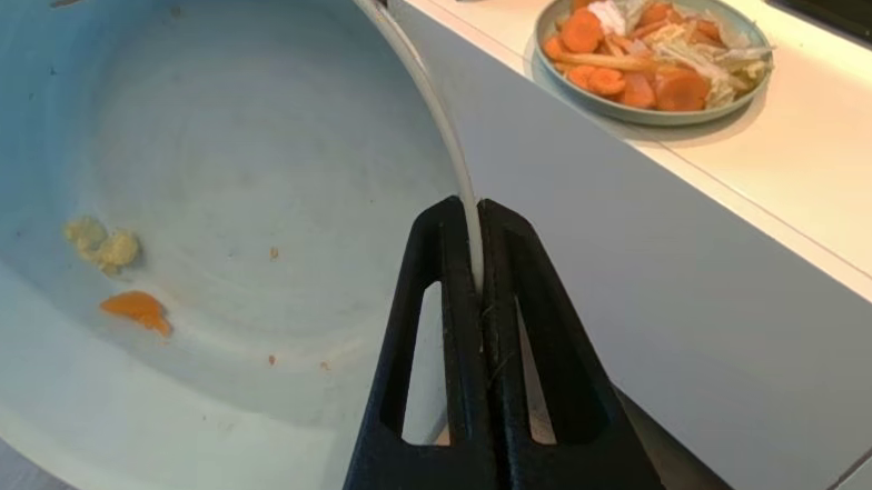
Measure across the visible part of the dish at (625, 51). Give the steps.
Actual size: about 19.1 cm
Edges: (535, 46), (771, 60)
Apparent size = sqrt((771 - 535)^2 + (60 - 46)^2) = 236 px
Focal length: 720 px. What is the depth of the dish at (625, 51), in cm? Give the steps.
Depth = focal length * actual size / apparent size = 720 * 19.1 / 236 = 58.3 cm
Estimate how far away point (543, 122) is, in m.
0.633
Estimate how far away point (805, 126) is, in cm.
57.7
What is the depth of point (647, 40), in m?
0.585
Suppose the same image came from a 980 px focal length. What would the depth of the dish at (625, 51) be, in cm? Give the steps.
Depth = focal length * actual size / apparent size = 980 * 19.1 / 236 = 79.3 cm
